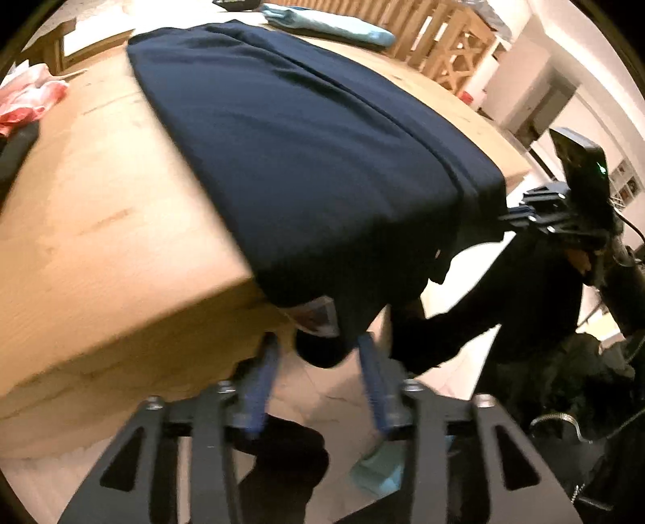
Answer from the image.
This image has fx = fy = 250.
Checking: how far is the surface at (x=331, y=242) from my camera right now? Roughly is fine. Approx. 106 millimetres.
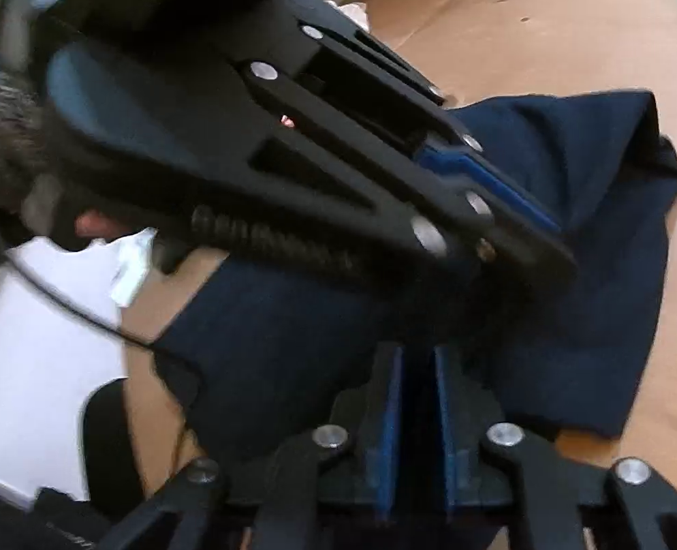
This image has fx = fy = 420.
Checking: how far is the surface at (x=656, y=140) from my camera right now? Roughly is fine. Approx. 136 millimetres.
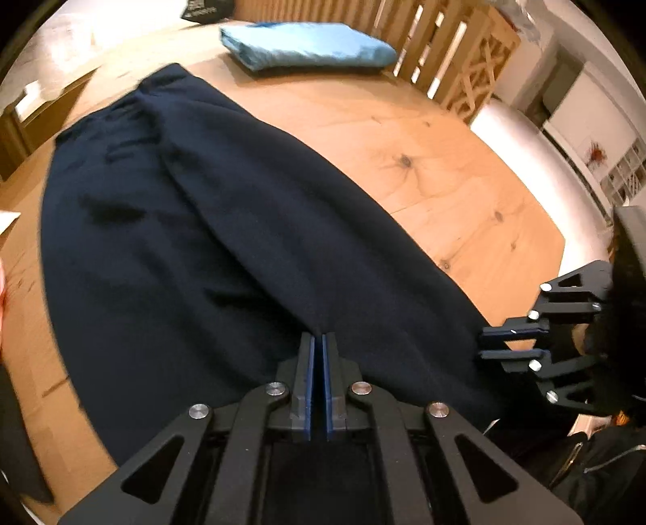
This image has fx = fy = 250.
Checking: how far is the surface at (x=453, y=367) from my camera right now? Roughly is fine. Approx. 127 millimetres.
